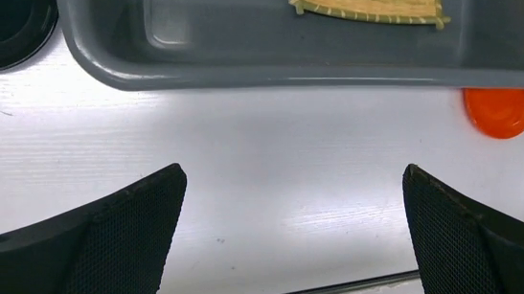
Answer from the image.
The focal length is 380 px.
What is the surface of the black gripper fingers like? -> They have a fine, mesh-like texture.
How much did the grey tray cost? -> I can't tell the tray's price from a photo.
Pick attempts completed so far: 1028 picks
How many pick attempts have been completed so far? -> 1028 picks
Quick sanity check: is the dark grey plastic bin located at column 316, row 71 closer than 3 in to the end effector tips? Answer in JSON. -> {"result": false}
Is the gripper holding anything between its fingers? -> No, it's empty.
